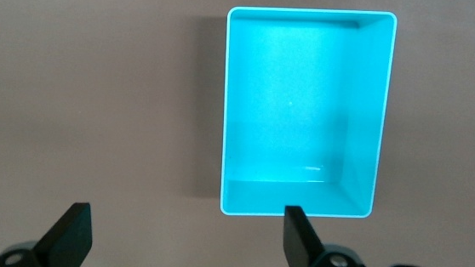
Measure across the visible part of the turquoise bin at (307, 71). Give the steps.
Real size ≈ 25.2 cm
Edge pixels: (224, 110), (383, 116)
Size in pixels = √((383 - 224)² + (116 - 110)²) = 159 px
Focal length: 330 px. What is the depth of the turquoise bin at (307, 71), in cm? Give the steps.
Distance from the camera = focal length · real size / size in pixels = 330 · 25.2 / 159 = 52.3 cm
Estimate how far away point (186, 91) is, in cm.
57.7
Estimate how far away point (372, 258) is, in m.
0.640
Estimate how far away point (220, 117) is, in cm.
58.6
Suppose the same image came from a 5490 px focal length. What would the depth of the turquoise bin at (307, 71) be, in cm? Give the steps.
Distance from the camera = focal length · real size / size in pixels = 5490 · 25.2 / 159 = 870.1 cm
